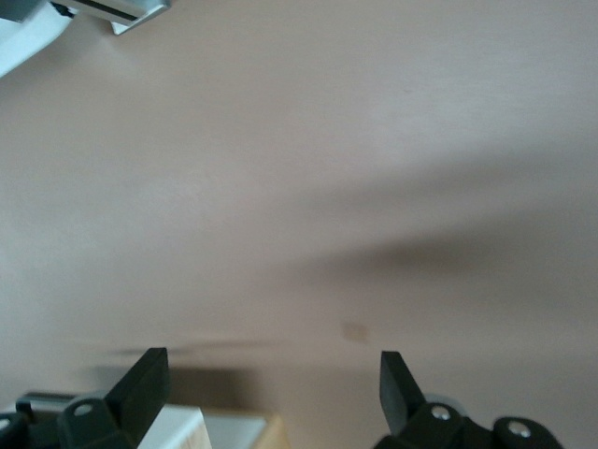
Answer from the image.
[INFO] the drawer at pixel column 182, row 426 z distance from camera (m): 0.36
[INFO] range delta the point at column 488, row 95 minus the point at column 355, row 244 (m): -0.08
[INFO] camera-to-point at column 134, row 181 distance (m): 0.49
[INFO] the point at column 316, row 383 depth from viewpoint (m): 0.45
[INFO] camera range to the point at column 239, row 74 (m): 0.40
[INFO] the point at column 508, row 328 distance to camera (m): 0.35
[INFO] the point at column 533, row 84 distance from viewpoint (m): 0.30
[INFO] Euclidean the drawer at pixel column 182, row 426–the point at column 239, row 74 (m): 0.37
